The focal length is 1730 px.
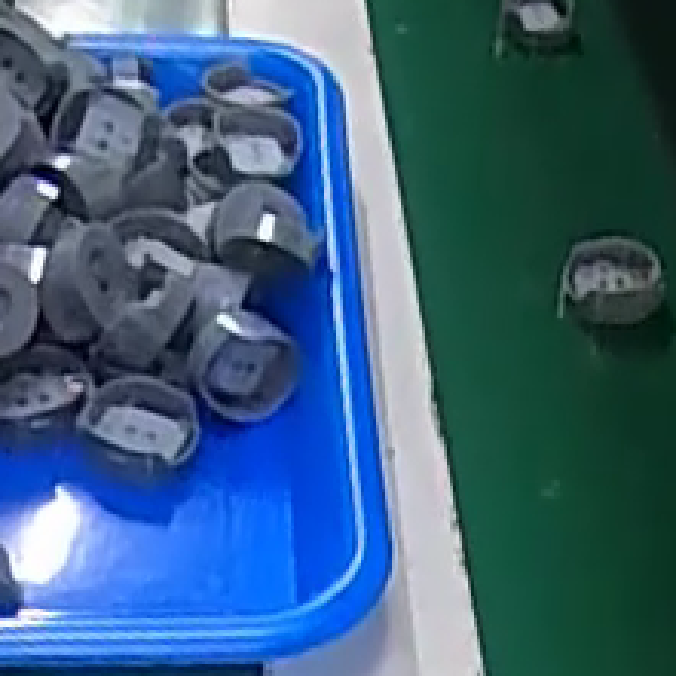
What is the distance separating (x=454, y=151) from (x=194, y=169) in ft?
1.64

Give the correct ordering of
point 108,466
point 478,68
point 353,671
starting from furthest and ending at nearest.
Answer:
point 478,68
point 108,466
point 353,671

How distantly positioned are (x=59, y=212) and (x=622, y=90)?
17.75 inches

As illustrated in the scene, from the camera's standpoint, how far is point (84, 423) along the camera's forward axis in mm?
434

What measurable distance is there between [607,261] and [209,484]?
15.3 centimetres

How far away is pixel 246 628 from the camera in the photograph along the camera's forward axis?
36.8cm

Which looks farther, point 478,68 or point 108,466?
point 478,68

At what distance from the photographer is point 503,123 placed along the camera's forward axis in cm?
94.6

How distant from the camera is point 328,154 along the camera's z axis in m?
0.51

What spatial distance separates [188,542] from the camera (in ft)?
1.38

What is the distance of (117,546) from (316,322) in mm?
76

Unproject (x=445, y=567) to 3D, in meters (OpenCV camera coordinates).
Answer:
(0.026, 0.056, 0.417)

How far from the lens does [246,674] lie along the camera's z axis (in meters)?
0.38

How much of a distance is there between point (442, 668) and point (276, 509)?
0.198 feet

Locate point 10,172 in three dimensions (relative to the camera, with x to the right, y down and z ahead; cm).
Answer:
(-8.4, -4.3, 45.6)

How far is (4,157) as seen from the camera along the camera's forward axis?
458mm

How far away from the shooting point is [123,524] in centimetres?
42.6

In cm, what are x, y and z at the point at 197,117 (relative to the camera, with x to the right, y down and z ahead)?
(-4.2, -6.6, 52.7)

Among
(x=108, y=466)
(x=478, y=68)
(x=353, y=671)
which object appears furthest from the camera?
(x=478, y=68)

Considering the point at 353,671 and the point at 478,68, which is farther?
the point at 478,68

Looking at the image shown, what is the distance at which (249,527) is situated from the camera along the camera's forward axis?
422 mm

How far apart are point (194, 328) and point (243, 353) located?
1.4 centimetres
